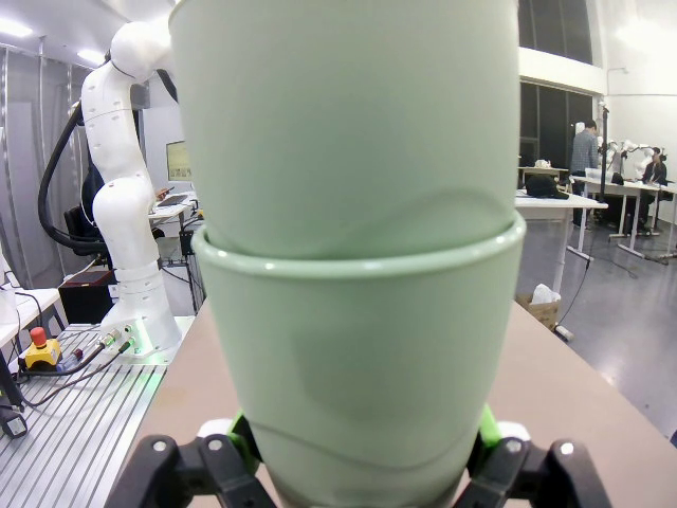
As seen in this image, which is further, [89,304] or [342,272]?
[89,304]

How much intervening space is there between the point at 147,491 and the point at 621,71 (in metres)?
7.214

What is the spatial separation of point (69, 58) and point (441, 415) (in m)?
5.114

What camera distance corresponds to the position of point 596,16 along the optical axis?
4455mm

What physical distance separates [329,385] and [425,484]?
4.5 cm

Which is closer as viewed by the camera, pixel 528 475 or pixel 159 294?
pixel 528 475

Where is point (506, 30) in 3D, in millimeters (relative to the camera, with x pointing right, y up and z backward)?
(30, 43, -55)

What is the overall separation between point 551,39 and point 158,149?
256.63 inches

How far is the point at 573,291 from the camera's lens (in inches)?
112.37

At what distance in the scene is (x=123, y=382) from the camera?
2.246 ft

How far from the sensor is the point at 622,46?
4140mm

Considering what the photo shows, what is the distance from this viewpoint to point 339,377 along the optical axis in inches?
2.75

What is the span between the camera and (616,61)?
4462mm

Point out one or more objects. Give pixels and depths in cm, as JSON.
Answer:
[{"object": "green cups", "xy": [360, 350], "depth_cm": 6.7}]

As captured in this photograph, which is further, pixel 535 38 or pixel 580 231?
pixel 535 38

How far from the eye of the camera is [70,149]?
11.494 feet

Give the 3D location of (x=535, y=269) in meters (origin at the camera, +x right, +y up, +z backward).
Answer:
(1.946, -0.010, -3.411)

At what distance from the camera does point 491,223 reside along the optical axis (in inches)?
2.56
